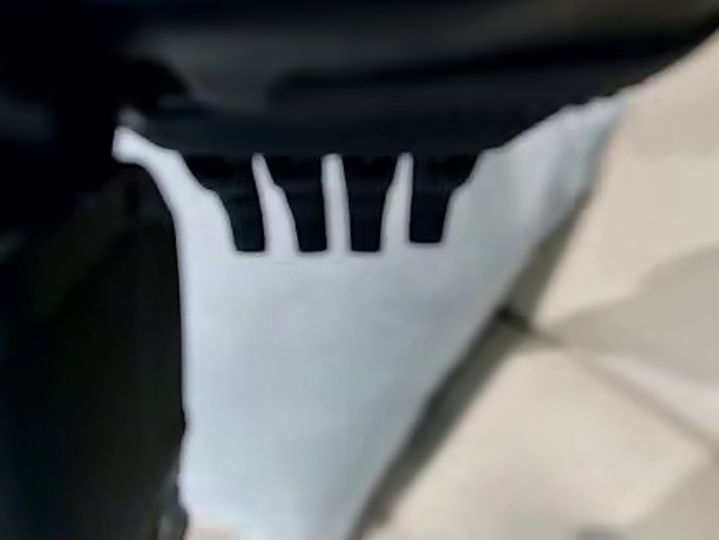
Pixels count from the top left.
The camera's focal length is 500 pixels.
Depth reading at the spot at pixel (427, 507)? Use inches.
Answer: 12.6
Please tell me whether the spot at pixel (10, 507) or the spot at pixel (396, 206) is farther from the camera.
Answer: spot at pixel (396, 206)
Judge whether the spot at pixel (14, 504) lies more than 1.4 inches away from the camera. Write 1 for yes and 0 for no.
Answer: 1
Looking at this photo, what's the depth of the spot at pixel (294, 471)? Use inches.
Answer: 10.6
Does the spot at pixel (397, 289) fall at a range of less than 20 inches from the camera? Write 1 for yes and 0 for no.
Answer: 1
